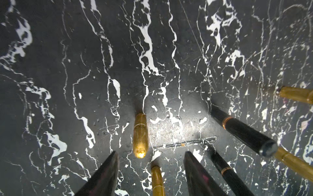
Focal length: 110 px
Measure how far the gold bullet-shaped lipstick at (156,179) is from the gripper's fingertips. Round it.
11 cm

